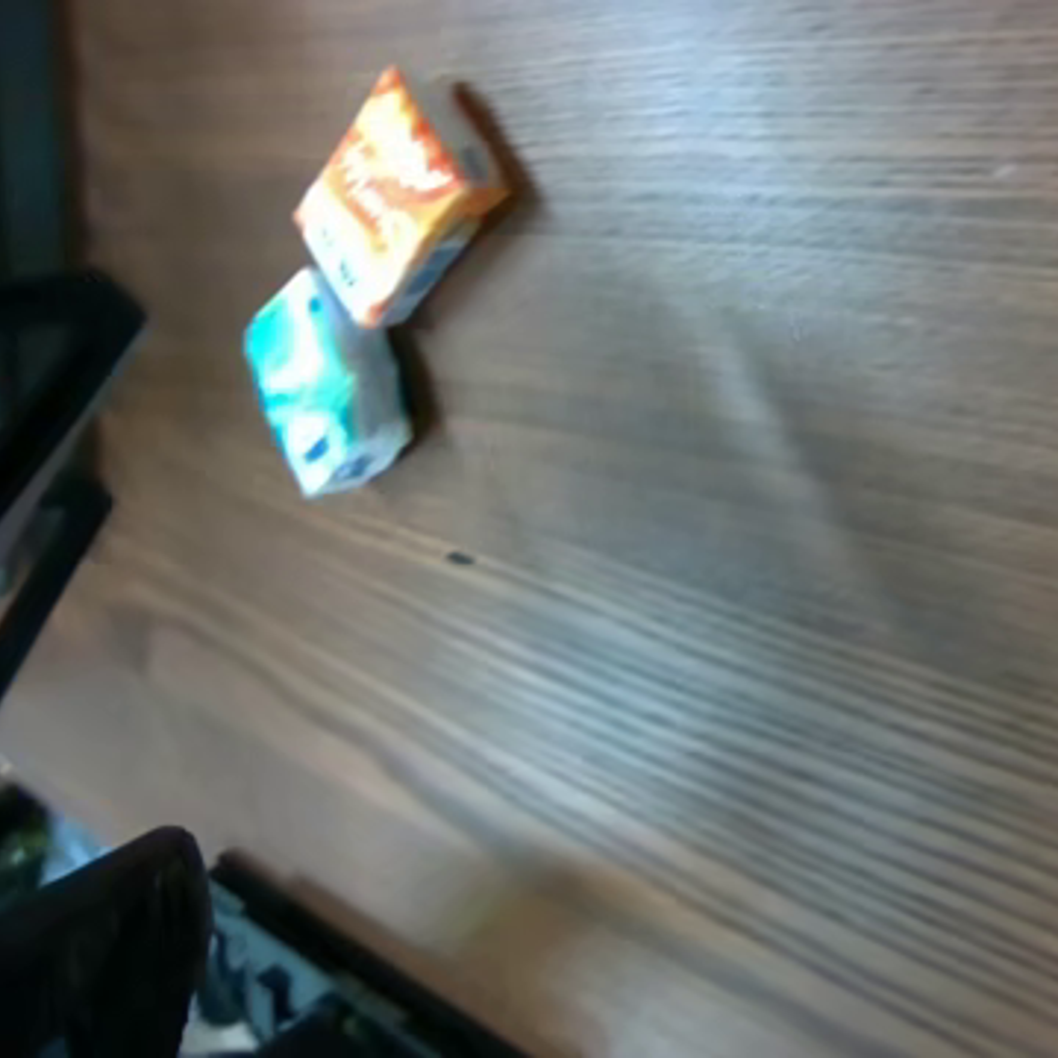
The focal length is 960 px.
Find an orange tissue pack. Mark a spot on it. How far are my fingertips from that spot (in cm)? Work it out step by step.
Where the fingertips would meet: at (664, 877), depth ≈ 9.5 cm
Orange tissue pack: at (404, 192), depth ≈ 30.8 cm
Ahead = object depth - fingertip depth = 30.8 - 9.5 = 21.3 cm
Right of the fingertips ≈ -8.5 cm
Down from the fingertips ≈ -14.3 cm
Distance = √(ahead² + right² + down²) = √(21.3² + (-8.5)² + (-14.3)²) = 27.0 cm
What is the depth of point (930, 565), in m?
0.264
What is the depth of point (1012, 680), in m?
0.257
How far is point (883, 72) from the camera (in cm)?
24.6
